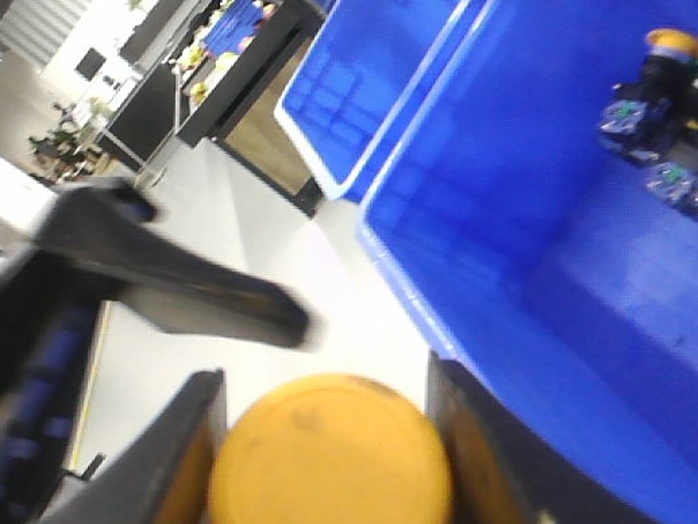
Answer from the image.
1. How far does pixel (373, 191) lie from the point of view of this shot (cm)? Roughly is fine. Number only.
51
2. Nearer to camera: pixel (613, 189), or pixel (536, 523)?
pixel (536, 523)
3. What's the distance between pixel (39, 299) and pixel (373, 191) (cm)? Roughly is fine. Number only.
35
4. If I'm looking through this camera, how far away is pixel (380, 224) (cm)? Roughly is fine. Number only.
51
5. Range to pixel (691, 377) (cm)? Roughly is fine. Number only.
41
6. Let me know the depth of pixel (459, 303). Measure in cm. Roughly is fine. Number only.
44
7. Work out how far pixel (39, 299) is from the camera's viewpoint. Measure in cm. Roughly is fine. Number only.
18
